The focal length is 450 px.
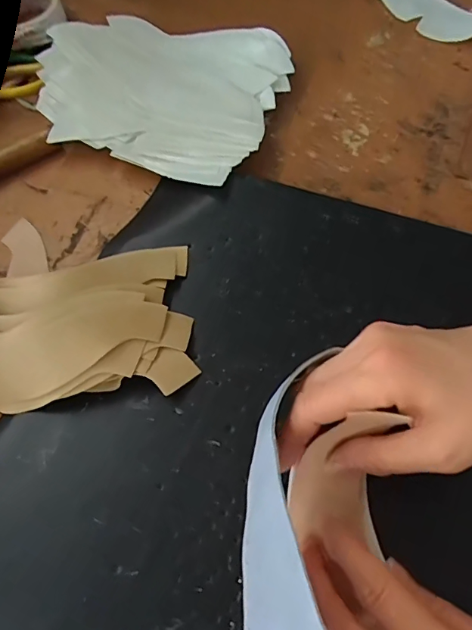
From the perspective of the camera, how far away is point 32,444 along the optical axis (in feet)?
0.947

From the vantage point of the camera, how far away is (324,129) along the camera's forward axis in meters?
0.427

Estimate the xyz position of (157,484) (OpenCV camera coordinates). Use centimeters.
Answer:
(-4.7, 10.1, 27.0)

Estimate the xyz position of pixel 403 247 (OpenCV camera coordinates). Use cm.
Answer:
(12.2, -4.9, 33.0)

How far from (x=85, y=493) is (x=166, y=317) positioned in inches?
4.71

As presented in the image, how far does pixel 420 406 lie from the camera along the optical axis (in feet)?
0.679

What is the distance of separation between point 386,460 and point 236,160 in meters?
0.266

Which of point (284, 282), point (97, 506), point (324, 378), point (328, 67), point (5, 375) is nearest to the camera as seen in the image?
point (324, 378)

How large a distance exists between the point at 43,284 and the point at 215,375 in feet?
0.428

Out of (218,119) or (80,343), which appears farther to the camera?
(218,119)

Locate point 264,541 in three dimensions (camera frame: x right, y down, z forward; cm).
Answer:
(1.3, 10.3, 20.6)

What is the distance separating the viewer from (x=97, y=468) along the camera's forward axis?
0.278 metres

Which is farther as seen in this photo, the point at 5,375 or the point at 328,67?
the point at 328,67

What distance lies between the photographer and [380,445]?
0.744 feet

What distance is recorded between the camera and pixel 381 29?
48.6 centimetres

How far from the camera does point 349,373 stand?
218 millimetres

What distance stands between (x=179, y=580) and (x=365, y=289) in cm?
21.5

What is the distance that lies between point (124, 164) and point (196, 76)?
12.1cm

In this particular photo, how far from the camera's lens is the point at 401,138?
411mm

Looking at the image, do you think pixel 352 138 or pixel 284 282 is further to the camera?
pixel 352 138

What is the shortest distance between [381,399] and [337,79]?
0.373 metres

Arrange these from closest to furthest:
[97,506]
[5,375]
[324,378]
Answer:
[324,378]
[97,506]
[5,375]

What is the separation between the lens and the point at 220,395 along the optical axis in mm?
295
